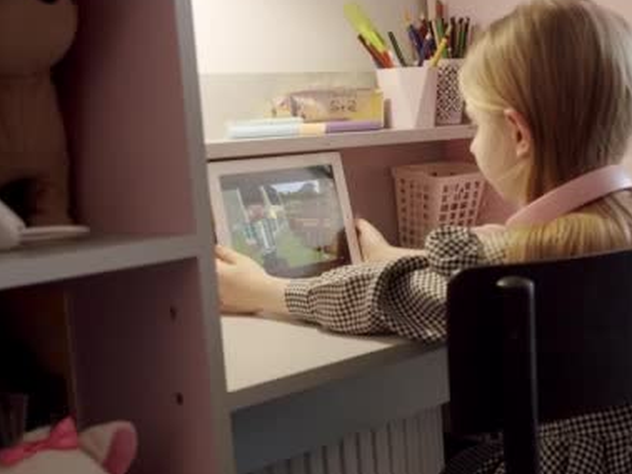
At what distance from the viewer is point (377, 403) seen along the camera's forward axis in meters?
1.28

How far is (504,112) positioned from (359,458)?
0.60 metres

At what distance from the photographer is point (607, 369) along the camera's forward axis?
0.72 meters

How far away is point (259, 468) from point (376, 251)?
0.35m

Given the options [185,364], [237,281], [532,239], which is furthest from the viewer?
[237,281]

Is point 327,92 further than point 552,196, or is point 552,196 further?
point 327,92

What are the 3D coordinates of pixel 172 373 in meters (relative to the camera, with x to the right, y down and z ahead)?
(-0.12, 0.11, 0.76)

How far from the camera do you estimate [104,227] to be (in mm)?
823

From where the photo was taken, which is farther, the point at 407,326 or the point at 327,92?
the point at 327,92

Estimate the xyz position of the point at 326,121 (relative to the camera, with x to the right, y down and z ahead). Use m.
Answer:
(0.01, -0.16, 1.31)

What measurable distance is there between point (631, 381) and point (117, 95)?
1.57 ft

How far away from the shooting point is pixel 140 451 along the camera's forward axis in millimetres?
821

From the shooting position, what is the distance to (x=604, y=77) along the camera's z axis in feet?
3.10

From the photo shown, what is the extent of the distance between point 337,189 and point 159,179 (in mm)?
628

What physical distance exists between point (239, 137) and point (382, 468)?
0.55 meters

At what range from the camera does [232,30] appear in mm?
1306

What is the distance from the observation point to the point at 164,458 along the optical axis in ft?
2.58

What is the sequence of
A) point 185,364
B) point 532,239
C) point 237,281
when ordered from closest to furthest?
1. point 185,364
2. point 532,239
3. point 237,281

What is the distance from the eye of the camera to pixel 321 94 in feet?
4.31

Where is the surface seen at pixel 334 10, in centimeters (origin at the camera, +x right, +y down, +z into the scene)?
(3, -34, 142)

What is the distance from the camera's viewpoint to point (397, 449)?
143 centimetres

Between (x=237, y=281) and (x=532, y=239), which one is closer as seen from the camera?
(x=532, y=239)

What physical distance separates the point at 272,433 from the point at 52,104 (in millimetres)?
520
